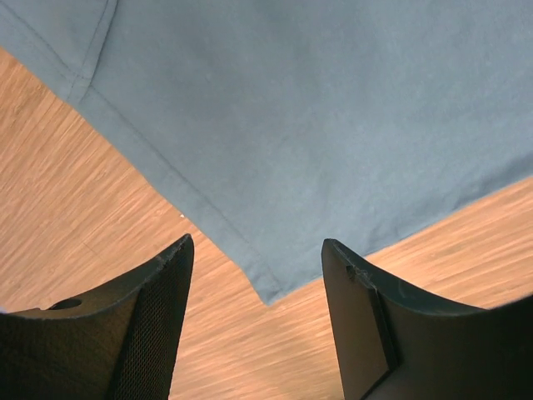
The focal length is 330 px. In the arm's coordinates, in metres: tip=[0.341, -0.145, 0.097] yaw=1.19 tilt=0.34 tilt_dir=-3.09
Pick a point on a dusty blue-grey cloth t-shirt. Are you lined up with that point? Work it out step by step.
Dusty blue-grey cloth t-shirt: at (295, 124)
Where the gripper would land: (279, 163)
Error right in the image ≈ 0.009 m
Error up in the image ≈ 0.027 m
Image right, in the arm's axes = (cos(yaw), sin(yaw)) = (cos(1.19), sin(1.19)) = (0.372, 0.928)
Image up, in the arm's axes = (-sin(yaw), cos(yaw)) = (-0.928, 0.372)
Move = error right × image right + error up × image up = 0.009 × (0.372, 0.928) + 0.027 × (-0.928, 0.372) = (-0.022, 0.018) m
Target = tip + move = (0.341, -0.145) + (-0.022, 0.018) = (0.319, -0.127) m
Length of the move = √((-0.022)² + 0.018²) = 0.028 m
Lined up (within 0.02 m)? 0.028 ≥ 0.02, so no
